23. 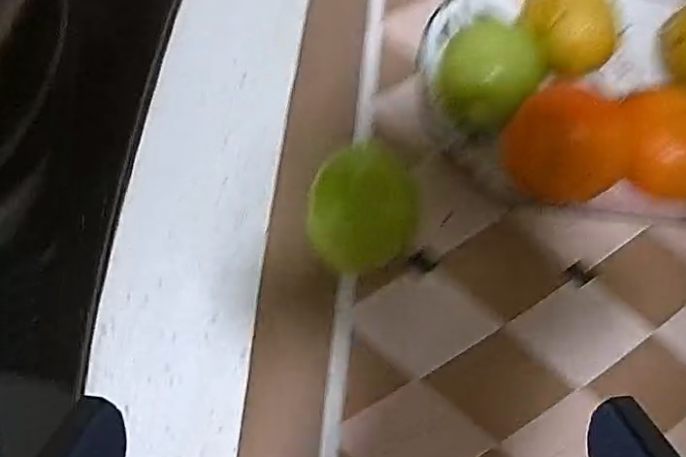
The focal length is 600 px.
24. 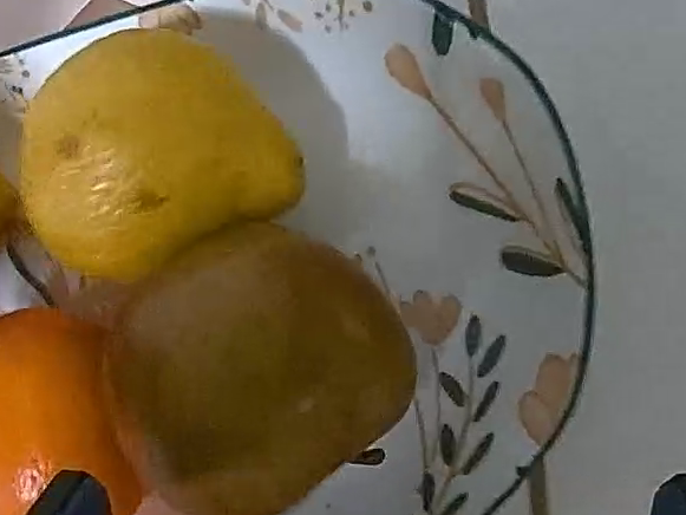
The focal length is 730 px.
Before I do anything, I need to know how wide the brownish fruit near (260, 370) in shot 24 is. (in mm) 60
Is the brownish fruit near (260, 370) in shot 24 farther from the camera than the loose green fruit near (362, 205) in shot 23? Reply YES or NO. NO.
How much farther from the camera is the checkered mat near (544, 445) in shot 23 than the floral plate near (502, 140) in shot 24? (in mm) 101
